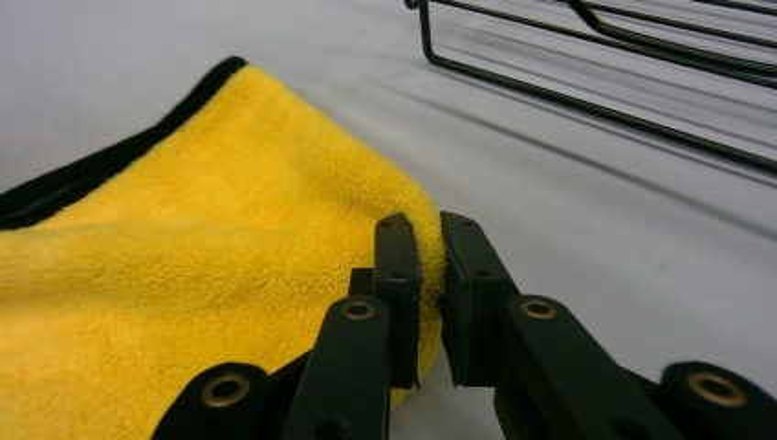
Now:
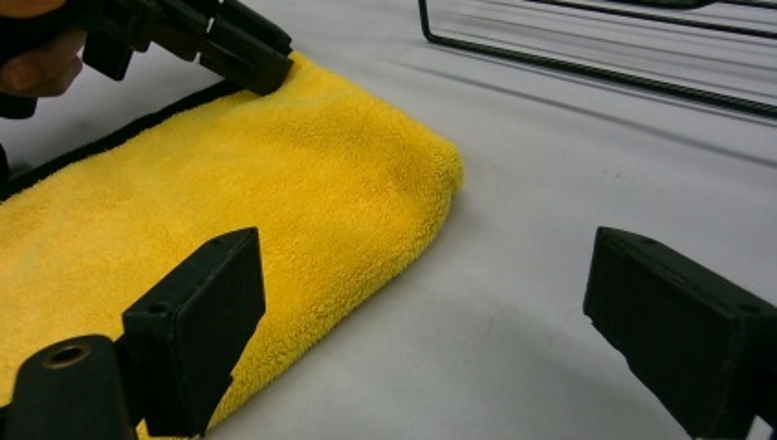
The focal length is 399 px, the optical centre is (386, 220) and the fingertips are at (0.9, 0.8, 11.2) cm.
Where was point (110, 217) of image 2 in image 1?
[39, 308]
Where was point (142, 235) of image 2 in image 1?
[76, 340]
